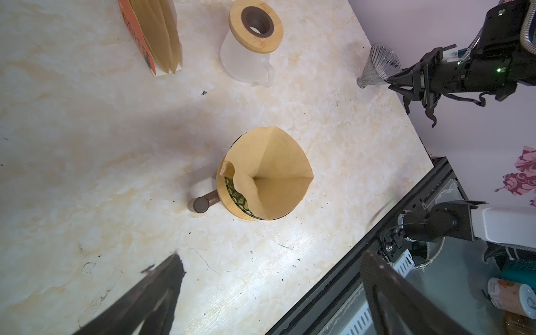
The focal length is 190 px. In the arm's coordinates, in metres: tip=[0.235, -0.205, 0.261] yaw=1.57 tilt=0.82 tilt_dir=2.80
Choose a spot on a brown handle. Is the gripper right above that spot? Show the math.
Brown handle: pixel (209, 199)
Spot straight below the gripper: (219, 235)
Gap right in the picture: about -0.025 m
Gap up in the picture: about 0.048 m
Picture right, in the arm's axes = (cos(yaw), sin(yaw)) = (cos(1.57), sin(1.57)) = (0.001, 1.000)
Picture up, in the arm's axes = (-sin(yaw), cos(yaw)) = (-1.000, 0.001)
Move = gap right * picture right + gap up * picture up = -0.025 * (0.001, 1.000) + 0.048 * (-1.000, 0.001) = (-0.048, -0.025) m
Target = tip + move = (0.235, -0.205) + (-0.048, -0.025) = (0.187, -0.230) m
Length of the move = sqrt((-0.048)^2 + (-0.025)^2) = 0.054 m
Lined up (within 0.02 m)? 0.054 >= 0.02, so no
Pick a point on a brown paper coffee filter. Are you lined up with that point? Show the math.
Brown paper coffee filter: pixel (267, 165)
Spot straight below the gripper: (219, 235)
Gap right in the picture: about 0.044 m
Gap up in the picture: about 0.088 m
Picture right, in the arm's axes = (cos(yaw), sin(yaw)) = (cos(1.57), sin(1.57)) = (0.001, 1.000)
Picture up, in the arm's axes = (-sin(yaw), cos(yaw)) = (-1.000, 0.001)
Move = gap right * picture right + gap up * picture up = 0.044 * (0.001, 1.000) + 0.088 * (-1.000, 0.001) = (-0.088, 0.044) m
Target = tip + move = (0.235, -0.205) + (-0.088, 0.044) = (0.147, -0.161) m
Length of the move = sqrt((-0.088)^2 + 0.044^2) = 0.098 m
Lined up (within 0.02 m)? 0.098 >= 0.02, so no
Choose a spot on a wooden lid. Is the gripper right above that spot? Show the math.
Wooden lid: pixel (250, 13)
Spot straight below the gripper: (219, 235)
Gap right in the picture: about 0.016 m
Gap up in the picture: about 0.349 m
Picture right, in the arm's axes = (cos(yaw), sin(yaw)) = (cos(1.57), sin(1.57)) = (0.001, 1.000)
Picture up, in the arm's axes = (-sin(yaw), cos(yaw)) = (-1.000, 0.001)
Move = gap right * picture right + gap up * picture up = 0.016 * (0.001, 1.000) + 0.349 * (-1.000, 0.001) = (-0.349, 0.016) m
Target = tip + move = (0.235, -0.205) + (-0.349, 0.016) = (-0.114, -0.189) m
Length of the move = sqrt((-0.349)^2 + 0.016^2) = 0.349 m
Lined up (within 0.02 m)? 0.349 >= 0.02, so no
